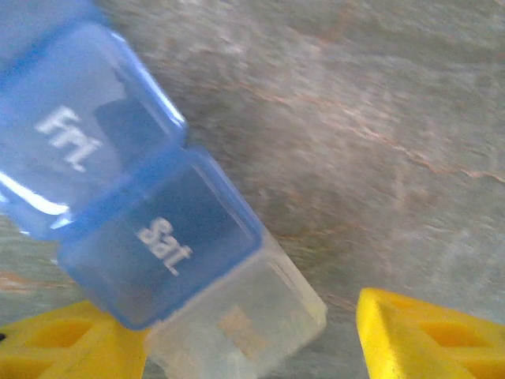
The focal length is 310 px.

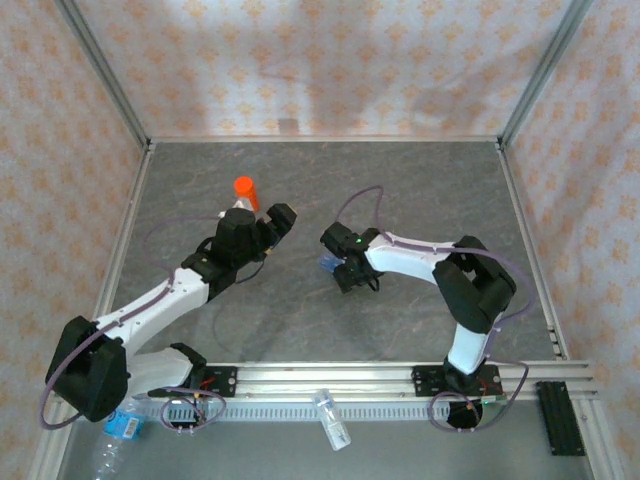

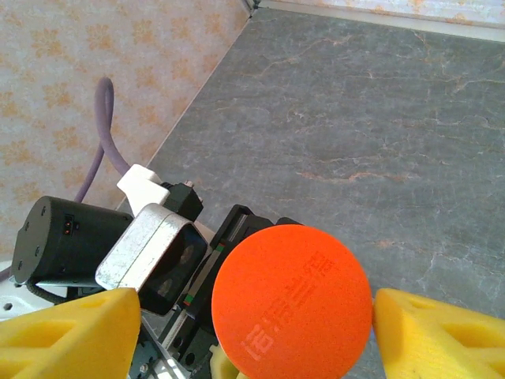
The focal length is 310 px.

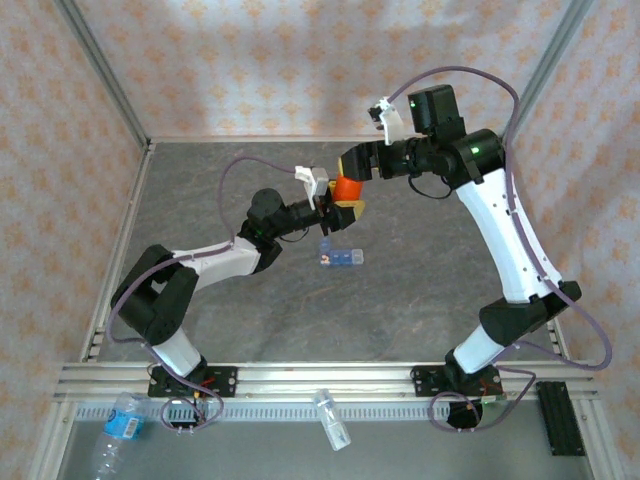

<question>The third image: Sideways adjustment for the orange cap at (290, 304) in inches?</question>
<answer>right 0.4 in</answer>
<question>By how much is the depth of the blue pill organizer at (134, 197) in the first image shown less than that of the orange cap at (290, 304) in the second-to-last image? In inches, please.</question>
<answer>1.0 in</answer>
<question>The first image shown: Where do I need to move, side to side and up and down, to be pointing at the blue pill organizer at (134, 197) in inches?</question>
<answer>left 1.0 in, then up 1.7 in</answer>
